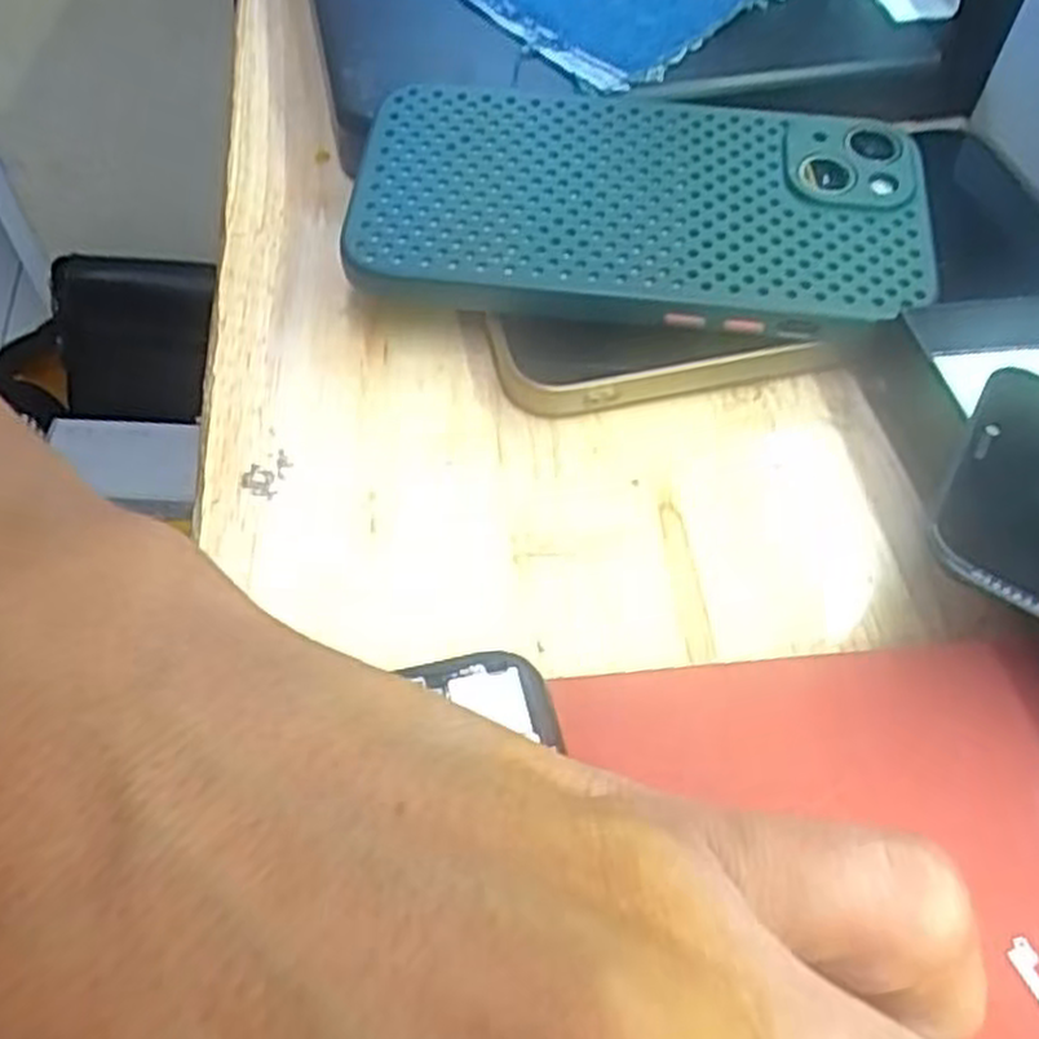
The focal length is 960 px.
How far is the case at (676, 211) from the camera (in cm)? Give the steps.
Edges: (352, 189), (933, 237)
Actual size ≈ 14.8 cm
Size in the image = sqrt((933 - 352)^2 + (237 - 189)^2) = 583 px
Depth = focal length * actual size / size in the image = 960 * 14.8 / 583 = 24.4 cm
